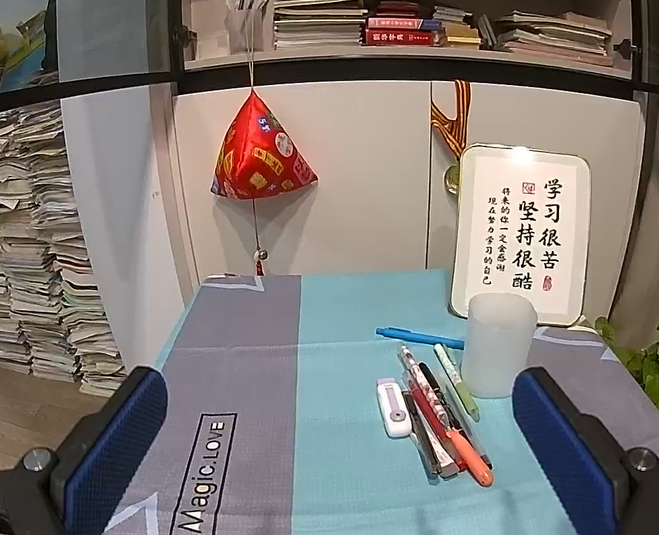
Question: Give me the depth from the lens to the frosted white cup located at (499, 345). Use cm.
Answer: 38 cm.

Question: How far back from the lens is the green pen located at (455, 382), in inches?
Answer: 17 in.

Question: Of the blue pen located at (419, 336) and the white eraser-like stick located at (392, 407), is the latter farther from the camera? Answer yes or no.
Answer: No.

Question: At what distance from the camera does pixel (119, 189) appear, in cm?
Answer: 78 cm.

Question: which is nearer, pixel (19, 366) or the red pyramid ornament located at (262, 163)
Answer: The red pyramid ornament located at (262, 163).

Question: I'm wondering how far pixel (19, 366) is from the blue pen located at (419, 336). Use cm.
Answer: 143 cm.

